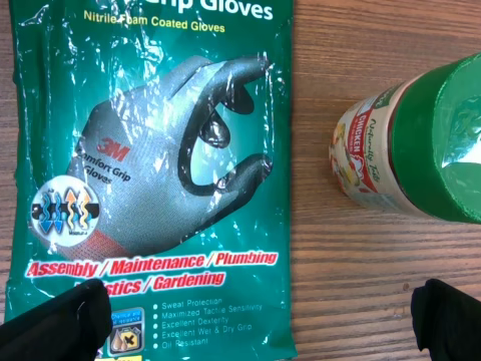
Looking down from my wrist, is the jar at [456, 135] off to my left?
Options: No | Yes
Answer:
No
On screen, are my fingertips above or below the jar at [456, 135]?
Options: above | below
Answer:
below
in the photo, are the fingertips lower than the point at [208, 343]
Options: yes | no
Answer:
no
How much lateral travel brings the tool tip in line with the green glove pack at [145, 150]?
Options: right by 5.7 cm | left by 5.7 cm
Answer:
left by 5.7 cm
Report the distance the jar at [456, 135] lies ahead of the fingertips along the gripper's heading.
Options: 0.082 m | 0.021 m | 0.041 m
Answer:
0.041 m
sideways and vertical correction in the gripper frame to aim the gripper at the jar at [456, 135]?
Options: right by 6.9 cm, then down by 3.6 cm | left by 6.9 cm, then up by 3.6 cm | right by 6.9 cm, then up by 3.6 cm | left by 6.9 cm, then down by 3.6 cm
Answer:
right by 6.9 cm, then up by 3.6 cm
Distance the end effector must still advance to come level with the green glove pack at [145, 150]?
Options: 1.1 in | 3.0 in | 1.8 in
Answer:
3.0 in
